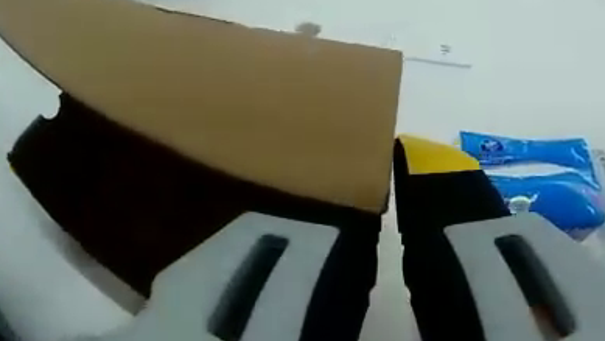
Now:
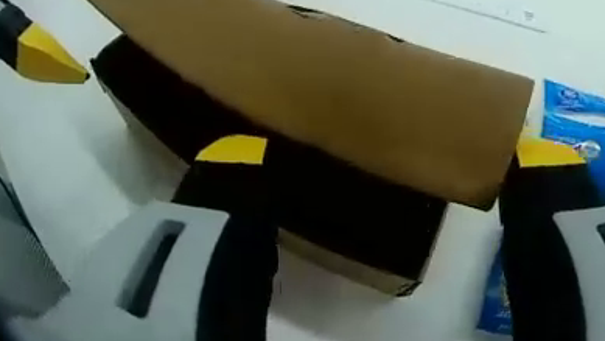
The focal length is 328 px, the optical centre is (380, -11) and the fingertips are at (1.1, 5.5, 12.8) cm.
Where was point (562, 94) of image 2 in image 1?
[485, 146]
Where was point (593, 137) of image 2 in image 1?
[524, 191]
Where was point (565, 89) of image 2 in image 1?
[489, 140]
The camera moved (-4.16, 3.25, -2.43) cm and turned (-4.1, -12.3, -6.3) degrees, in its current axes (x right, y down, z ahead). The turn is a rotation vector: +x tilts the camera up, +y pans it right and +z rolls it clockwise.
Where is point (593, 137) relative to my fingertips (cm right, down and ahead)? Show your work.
Same point in image 1: (524, 191)
Lens distortion: too large to triangulate
Depth by eye ~ 20.9 cm
Right of the camera ~ 17.6 cm
Down from the camera ~ 12.2 cm
From the fingertips = (right, down, depth) - fingertips = (17.6, 12.2, 20.9) - (1.1, 5.5, 12.8) = (16.5, 6.7, 8.1) cm
Is that point where the fingertips would close? no
